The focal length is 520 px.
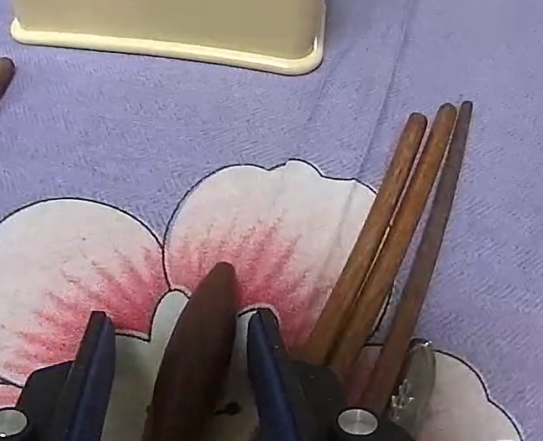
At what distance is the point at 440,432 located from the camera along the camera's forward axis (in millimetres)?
122

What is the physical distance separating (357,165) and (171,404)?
9.8 centimetres

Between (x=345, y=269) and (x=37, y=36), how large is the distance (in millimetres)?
156

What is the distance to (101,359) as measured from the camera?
0.100 m

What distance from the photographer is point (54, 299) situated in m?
0.131

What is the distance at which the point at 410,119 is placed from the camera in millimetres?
182

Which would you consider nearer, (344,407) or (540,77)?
(344,407)

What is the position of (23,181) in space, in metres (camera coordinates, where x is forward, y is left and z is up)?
(0.152, 0.079, 0.012)

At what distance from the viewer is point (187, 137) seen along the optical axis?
0.170 metres

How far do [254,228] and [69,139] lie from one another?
71 mm

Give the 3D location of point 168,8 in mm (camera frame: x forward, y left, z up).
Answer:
(178, 36, 79)

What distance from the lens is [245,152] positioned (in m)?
0.168

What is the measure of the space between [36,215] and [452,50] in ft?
0.610

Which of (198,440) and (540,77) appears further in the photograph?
(540,77)

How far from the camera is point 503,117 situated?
19.4cm

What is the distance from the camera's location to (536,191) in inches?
6.83

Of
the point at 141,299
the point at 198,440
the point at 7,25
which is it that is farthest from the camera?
the point at 7,25
